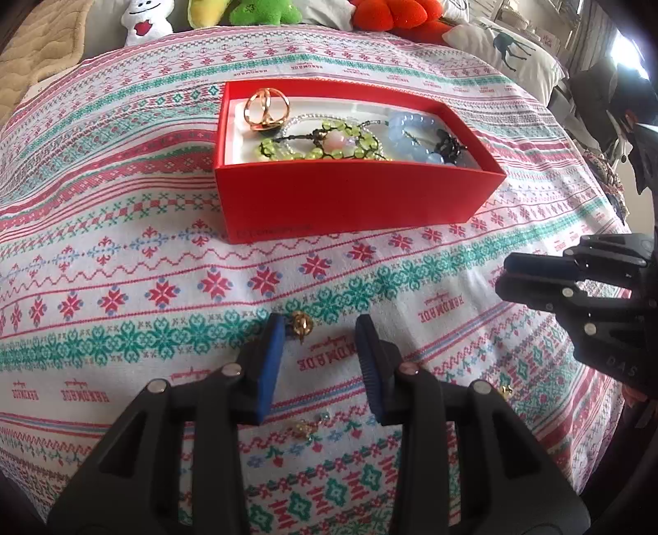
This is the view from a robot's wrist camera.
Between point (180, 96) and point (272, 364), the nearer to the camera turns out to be point (272, 364).
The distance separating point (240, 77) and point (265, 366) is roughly 292 mm.
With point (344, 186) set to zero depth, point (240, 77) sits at 109 mm.
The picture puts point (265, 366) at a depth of 81 mm.
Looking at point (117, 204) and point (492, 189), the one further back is point (492, 189).
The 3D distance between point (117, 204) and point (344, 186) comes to 138 mm.
